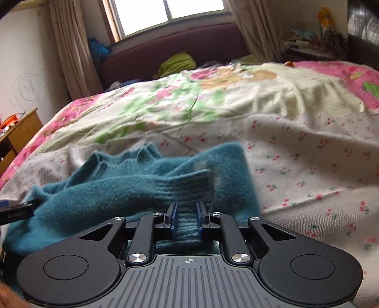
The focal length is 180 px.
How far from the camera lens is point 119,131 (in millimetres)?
354

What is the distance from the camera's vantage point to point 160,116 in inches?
14.06

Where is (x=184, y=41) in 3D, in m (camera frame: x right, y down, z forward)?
(-0.054, -1.205, 1.436)

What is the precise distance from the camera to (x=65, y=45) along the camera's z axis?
1.32 m

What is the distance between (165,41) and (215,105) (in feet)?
5.24

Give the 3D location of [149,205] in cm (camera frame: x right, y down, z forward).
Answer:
(-3.4, 3.5, 14.3)

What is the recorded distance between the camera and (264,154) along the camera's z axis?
0.752 feet

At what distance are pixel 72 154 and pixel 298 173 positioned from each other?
0.43 meters

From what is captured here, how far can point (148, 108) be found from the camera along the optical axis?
16.64 inches

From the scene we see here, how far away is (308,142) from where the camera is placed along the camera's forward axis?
0.651ft

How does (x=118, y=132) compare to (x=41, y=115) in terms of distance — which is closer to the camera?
(x=118, y=132)

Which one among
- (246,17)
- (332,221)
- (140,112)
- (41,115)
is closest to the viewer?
(332,221)

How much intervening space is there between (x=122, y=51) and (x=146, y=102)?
165.7cm

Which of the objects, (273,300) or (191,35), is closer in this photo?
(273,300)

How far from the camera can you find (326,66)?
1.645 feet

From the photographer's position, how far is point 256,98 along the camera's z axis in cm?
33.6

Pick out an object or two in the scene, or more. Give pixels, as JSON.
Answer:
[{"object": "teal sweater", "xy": [133, 187]}]

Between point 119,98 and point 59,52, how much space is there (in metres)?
1.78
